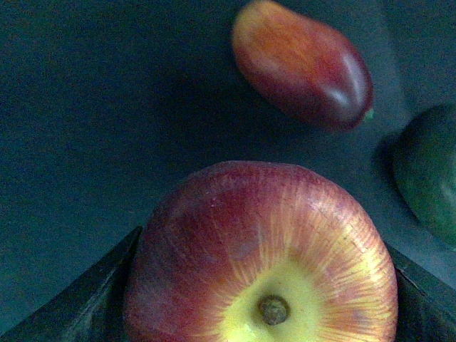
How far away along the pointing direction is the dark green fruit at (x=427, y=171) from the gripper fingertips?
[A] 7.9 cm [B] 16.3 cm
A
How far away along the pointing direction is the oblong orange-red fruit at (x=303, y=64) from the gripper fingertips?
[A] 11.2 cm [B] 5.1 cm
A
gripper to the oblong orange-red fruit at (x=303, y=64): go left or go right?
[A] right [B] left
A
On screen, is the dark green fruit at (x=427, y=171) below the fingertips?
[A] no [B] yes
A
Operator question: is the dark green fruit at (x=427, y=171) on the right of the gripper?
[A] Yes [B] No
A
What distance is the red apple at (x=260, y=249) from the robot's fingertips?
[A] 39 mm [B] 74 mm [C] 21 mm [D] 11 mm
A
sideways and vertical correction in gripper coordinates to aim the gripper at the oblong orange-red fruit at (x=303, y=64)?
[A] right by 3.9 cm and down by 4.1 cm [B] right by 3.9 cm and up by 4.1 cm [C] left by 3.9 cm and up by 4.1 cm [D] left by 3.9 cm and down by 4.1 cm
B
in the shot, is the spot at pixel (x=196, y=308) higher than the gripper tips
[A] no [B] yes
A
